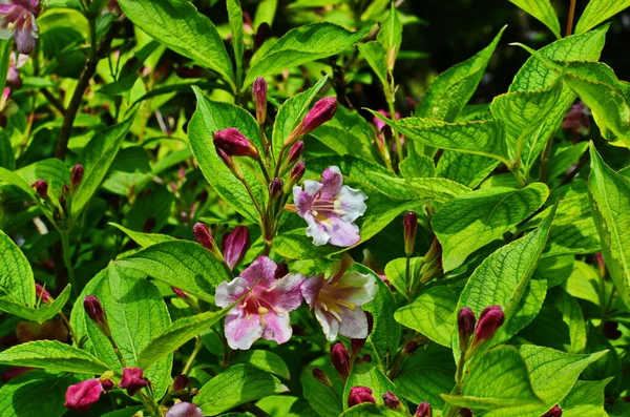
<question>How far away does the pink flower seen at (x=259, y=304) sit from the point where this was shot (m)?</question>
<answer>Around 0.468 m.</answer>
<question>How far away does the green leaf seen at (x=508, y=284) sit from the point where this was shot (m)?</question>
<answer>Around 0.435 m.</answer>
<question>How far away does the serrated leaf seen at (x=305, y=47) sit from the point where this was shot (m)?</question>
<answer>Around 0.554 m.</answer>
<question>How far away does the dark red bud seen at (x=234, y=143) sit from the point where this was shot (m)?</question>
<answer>Around 0.447 m.</answer>
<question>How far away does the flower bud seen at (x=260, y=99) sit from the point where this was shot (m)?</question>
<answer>Around 0.485 m.</answer>
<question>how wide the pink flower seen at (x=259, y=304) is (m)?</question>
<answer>I'd put it at 0.033 m.</answer>
